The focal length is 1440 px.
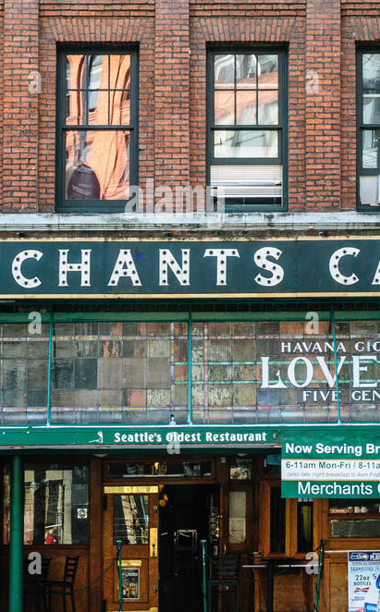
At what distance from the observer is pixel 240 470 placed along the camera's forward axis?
68.0 feet

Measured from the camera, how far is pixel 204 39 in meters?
20.3

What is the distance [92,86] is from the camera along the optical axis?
20.5 meters

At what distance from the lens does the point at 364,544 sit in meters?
20.1

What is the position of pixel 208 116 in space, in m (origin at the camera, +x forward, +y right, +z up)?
(20.50, 0.26, 2.72)

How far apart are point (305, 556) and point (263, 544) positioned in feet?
2.02

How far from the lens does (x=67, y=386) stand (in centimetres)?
2000

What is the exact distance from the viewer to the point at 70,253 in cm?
1963

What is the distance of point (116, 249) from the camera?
772 inches

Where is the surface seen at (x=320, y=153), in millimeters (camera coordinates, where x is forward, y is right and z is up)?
(20152, 1831, 2136)

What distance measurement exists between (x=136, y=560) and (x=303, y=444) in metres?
3.24

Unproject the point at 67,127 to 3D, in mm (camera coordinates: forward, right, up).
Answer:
(20442, -1756, 2554)

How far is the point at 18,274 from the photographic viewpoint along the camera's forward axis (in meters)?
19.6

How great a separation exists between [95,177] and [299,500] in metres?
5.39

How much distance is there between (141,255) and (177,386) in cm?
191

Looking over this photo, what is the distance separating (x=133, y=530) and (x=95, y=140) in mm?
5584

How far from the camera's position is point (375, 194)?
802 inches

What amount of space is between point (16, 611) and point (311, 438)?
15.2 feet
